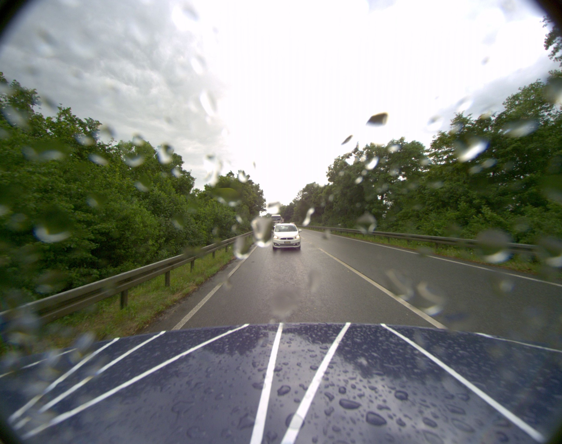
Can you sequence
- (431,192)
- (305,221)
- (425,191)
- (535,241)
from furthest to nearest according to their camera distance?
(305,221) → (425,191) → (431,192) → (535,241)

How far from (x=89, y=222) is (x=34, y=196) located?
3.24 feet

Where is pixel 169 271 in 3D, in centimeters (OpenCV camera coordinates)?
(-268, 113, 468)

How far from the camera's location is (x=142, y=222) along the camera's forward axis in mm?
6564

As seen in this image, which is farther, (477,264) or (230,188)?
(230,188)

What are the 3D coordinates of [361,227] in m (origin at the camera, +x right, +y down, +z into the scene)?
(8.83, 0.33, 21.91)

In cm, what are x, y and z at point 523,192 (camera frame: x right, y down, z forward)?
(1139, -151, 930)

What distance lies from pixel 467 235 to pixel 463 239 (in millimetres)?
369

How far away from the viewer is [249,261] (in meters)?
8.63

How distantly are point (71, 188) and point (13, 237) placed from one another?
2.24m

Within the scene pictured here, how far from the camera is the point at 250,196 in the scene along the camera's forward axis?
31401 mm

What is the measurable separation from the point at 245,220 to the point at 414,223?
1625cm

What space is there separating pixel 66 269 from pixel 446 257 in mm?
12293

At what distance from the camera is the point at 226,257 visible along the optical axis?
9109 millimetres

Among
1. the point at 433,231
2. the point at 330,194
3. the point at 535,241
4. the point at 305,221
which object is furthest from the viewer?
the point at 305,221

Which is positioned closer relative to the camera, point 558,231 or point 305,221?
point 558,231

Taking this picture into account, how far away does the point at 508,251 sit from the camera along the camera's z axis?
241 inches

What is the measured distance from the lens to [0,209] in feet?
10.4

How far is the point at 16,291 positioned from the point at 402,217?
19715mm

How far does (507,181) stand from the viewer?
12136 millimetres

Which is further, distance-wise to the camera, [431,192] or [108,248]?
[431,192]

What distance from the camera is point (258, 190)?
51546 mm

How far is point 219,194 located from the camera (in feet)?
92.3
